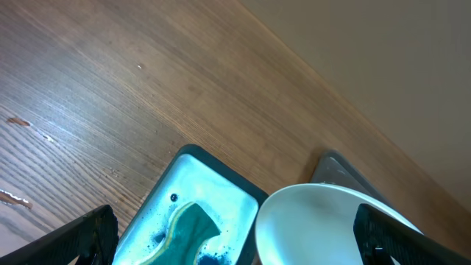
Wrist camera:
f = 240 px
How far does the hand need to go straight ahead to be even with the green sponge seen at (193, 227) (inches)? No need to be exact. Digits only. 8
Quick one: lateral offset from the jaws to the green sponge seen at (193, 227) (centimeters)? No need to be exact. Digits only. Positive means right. -7
